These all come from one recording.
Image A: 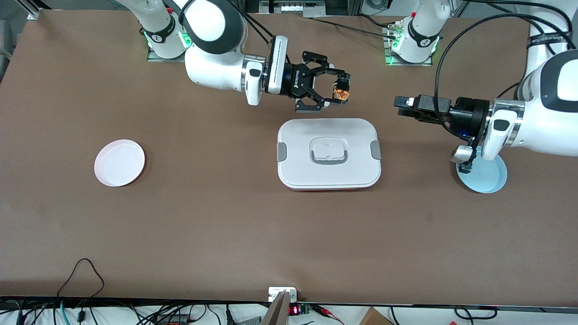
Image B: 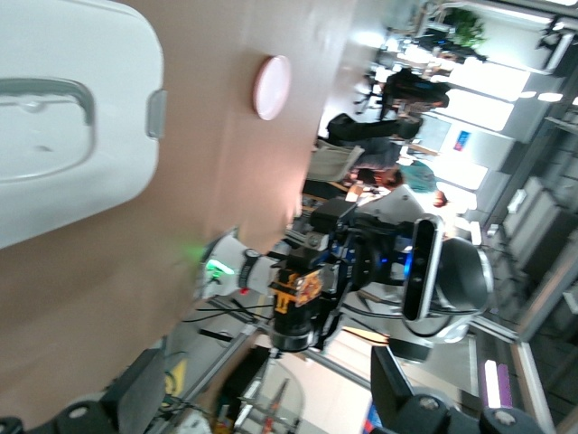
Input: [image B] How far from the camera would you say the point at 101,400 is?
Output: 11.3 cm
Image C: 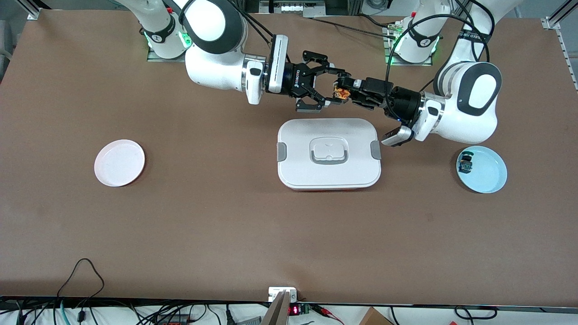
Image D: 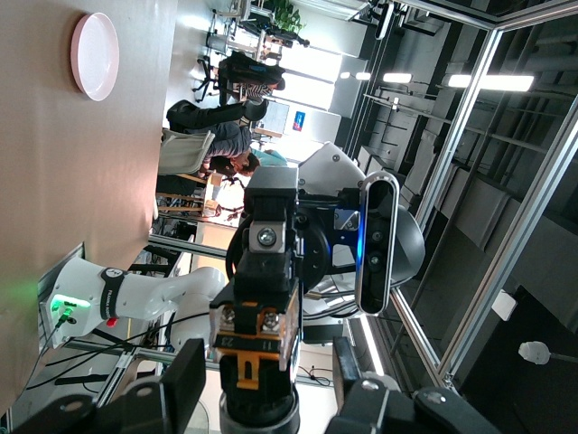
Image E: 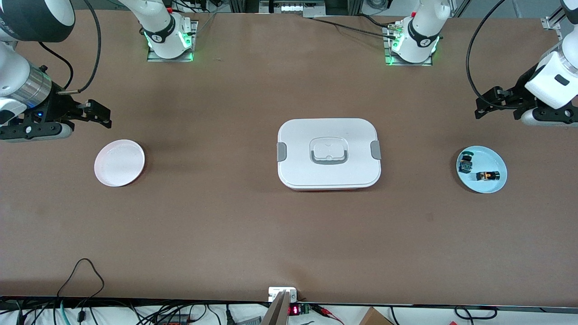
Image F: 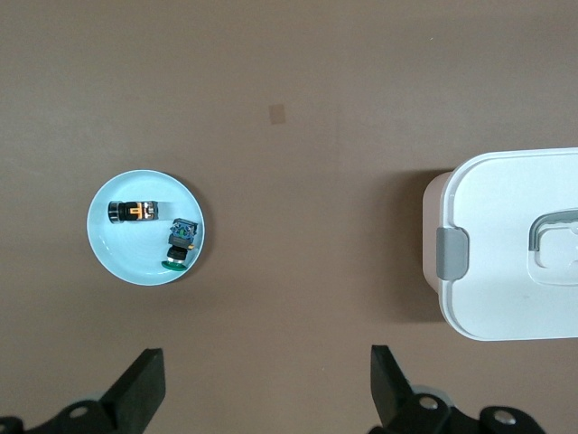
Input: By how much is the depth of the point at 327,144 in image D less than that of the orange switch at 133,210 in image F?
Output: 23.0 cm
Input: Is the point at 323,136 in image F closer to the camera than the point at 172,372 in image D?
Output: No
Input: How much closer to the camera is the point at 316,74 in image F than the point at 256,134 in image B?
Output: 47.5 cm
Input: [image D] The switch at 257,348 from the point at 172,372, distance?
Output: 3.7 cm
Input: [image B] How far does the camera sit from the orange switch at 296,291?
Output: 24.4 cm
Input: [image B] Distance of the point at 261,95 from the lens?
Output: 93.1 cm
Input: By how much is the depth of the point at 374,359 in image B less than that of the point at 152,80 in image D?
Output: 98.2 cm
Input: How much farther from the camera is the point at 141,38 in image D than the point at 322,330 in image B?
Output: 67.6 cm
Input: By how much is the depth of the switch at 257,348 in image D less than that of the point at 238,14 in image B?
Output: 61.9 cm
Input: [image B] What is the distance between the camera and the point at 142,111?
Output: 44.2 cm
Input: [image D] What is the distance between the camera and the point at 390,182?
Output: 25.5 cm
